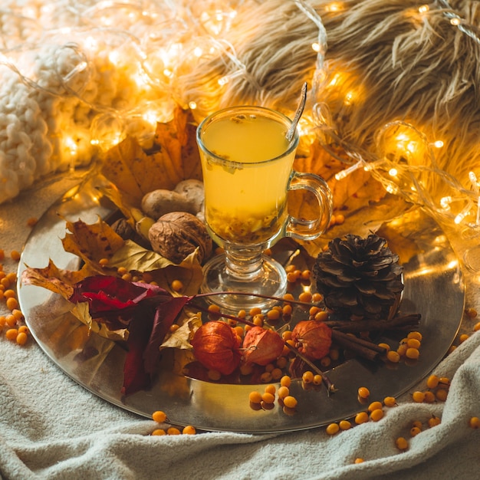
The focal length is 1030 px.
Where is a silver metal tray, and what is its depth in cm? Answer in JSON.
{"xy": [233, 399], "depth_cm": 69.5}
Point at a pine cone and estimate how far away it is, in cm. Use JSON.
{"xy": [359, 277], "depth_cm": 73.5}
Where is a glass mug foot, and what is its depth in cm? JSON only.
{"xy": [243, 286], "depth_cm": 79.7}
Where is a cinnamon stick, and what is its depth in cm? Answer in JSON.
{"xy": [375, 323], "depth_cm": 73.5}
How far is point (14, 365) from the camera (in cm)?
72.9
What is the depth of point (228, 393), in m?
0.699
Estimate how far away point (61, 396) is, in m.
0.706
